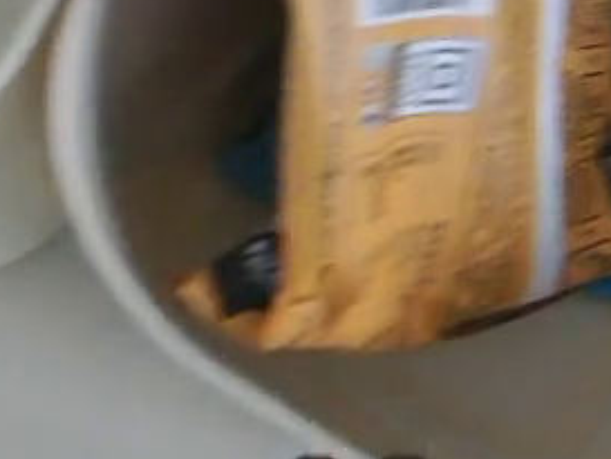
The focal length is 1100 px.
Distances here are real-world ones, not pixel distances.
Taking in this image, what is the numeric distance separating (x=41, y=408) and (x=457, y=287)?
0.15 meters

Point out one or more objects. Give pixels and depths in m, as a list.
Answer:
- orange bag (437, 39): 0.194 m

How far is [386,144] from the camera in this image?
0.20m

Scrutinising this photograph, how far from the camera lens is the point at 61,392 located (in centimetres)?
31.6

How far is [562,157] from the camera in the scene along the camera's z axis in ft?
0.71

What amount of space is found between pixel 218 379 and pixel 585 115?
3.73 inches

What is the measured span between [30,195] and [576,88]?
12.6cm

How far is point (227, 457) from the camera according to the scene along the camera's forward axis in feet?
1.03

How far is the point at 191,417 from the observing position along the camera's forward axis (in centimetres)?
31.6

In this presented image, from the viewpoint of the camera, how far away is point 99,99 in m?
0.19

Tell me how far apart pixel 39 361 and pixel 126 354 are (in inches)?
0.94

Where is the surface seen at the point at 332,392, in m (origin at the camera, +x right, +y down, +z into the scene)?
(0.007, 0.045, 0.300)

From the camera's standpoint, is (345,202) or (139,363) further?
(139,363)

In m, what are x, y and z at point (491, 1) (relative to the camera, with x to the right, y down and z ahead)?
(0.034, -0.042, 0.199)

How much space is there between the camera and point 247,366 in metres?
0.20

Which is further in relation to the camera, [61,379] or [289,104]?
[61,379]

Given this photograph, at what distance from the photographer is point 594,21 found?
0.22 metres
